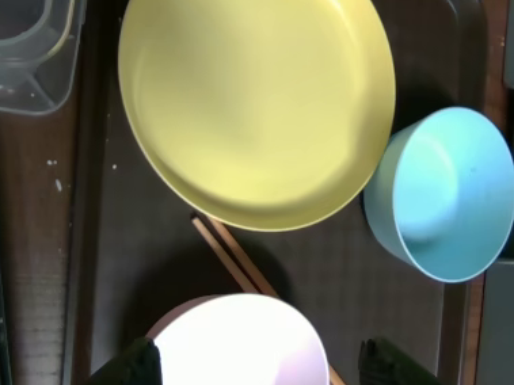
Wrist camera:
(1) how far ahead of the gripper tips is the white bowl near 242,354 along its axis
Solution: About 0.141m
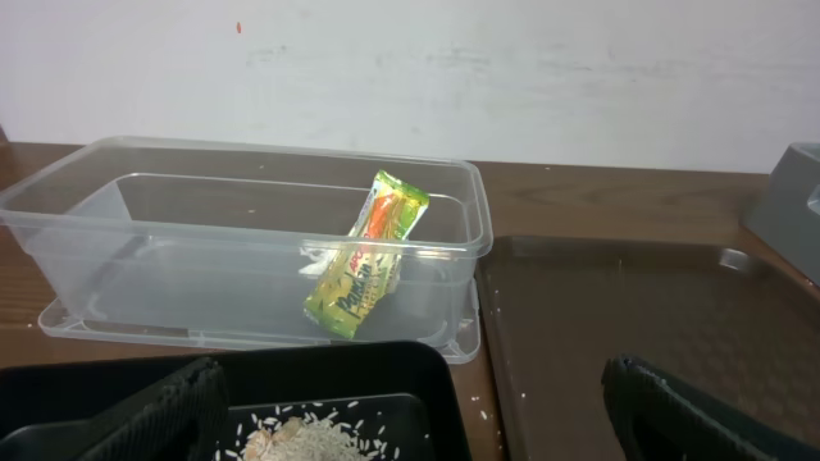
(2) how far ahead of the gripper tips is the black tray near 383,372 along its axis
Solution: About 0.132m
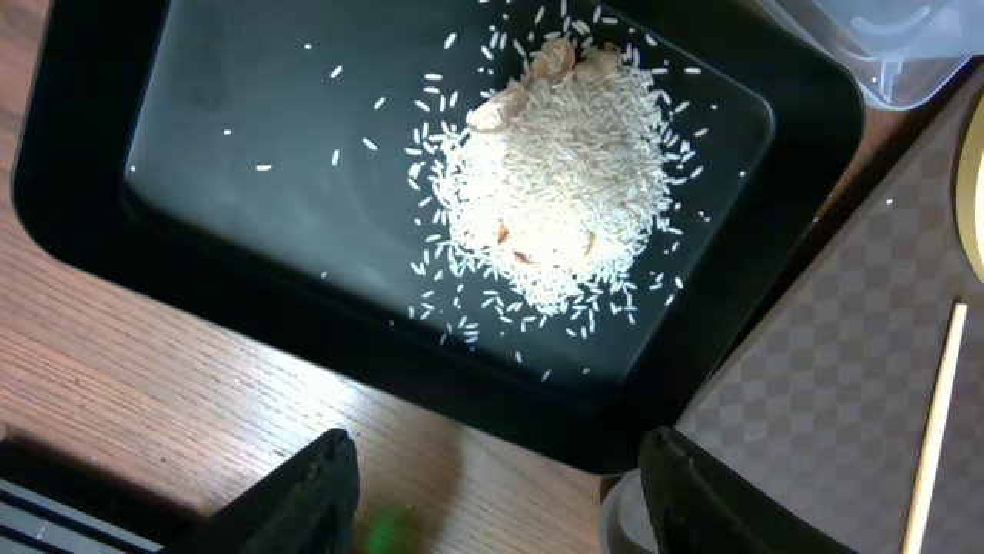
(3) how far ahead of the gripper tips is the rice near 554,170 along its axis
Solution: About 0.138m
